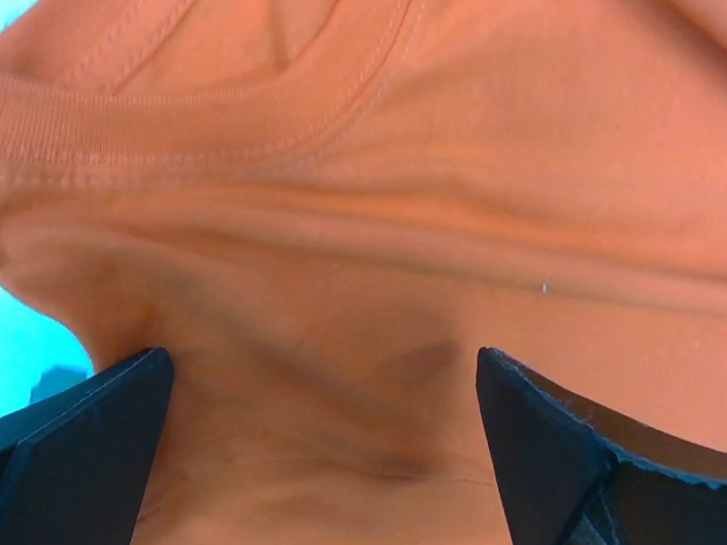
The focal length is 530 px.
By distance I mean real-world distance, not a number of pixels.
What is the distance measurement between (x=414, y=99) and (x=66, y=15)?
0.093 meters

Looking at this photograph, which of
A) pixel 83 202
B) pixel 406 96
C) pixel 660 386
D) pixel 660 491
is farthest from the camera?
pixel 660 386

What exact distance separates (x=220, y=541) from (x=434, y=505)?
66 mm

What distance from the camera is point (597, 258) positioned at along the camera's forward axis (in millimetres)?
171

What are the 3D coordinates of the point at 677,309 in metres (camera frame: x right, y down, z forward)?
(0.106, 0.012, 0.180)

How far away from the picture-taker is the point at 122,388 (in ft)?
0.372

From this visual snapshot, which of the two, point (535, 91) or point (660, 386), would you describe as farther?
point (660, 386)

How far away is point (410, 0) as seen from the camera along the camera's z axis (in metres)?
0.149

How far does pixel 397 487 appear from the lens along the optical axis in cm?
16.4

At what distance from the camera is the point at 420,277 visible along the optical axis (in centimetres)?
15.7

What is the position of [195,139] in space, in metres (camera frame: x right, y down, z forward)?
(-0.044, -0.035, 0.138)

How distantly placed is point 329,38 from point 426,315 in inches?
3.32

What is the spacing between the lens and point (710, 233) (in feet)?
0.583

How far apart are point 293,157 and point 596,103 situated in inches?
3.78

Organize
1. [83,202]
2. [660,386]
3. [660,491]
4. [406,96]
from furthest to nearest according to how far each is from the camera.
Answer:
[660,386] > [406,96] > [83,202] > [660,491]

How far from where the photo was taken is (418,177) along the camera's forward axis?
0.155 meters

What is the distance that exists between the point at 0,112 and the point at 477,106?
0.127 m

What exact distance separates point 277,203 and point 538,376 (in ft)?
0.263

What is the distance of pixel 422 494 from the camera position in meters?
0.165

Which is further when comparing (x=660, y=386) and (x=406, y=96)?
(x=660, y=386)

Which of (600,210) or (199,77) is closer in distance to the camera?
(199,77)

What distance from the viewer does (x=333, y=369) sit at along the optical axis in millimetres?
155

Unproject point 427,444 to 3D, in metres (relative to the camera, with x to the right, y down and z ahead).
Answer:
(0.020, 0.053, 0.164)
